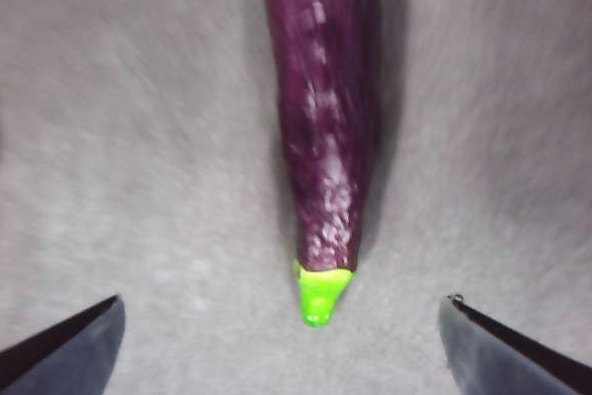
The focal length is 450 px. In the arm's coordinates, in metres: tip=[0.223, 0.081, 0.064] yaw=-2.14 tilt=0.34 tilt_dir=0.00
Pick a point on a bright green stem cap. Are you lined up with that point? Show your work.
Bright green stem cap: pixel (321, 287)
Where the gripper would land: (303, 282)
Gap right in the picture ≈ 0.007 m
Gap up in the picture ≈ -0.002 m
Picture right, in the arm's axes = (cos(yaw), sin(yaw)) = (cos(-2.14), sin(-2.14)) = (-0.539, -0.842)
Picture up, in the arm's axes = (-sin(yaw), cos(yaw)) = (0.842, -0.539)
Move = gap right × picture right + gap up × picture up = 0.007 × (-0.539, -0.842) + (-0.002) × (0.842, -0.539) = (-0.005, -0.005) m
Goal = tip + move = (0.223, 0.081) + (-0.005, -0.005) = (0.218, 0.076) m
Distance to move = √((-0.005)² + (-0.005)²) = 0.007 m
Lined up (within 0.02 m)? 0.007 < 0.02, so yes
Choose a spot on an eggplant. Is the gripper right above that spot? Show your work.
Eggplant: pixel (323, 18)
Where the gripper would land: (303, 282)
Gap right in the picture ≈ 0.007 m
Gap up in the picture ≈ 0.088 m
Picture right, in the arm's axes = (cos(yaw), sin(yaw)) = (cos(-2.14), sin(-2.14)) = (-0.539, -0.842)
Picture up, in the arm's axes = (-sin(yaw), cos(yaw)) = (0.842, -0.539)
Move = gap right × picture right + gap up × picture up = 0.007 × (-0.539, -0.842) + 0.088 × (0.842, -0.539) = (0.070, -0.053) m
Goal = tip + move = (0.223, 0.081) + (0.070, -0.053) = (0.293, 0.028) m
Distance to move = √(0.070² + (-0.053)²) = 0.088 m
Lined up (within 0.02 m)? 0.088 ≥ 0.02, so no
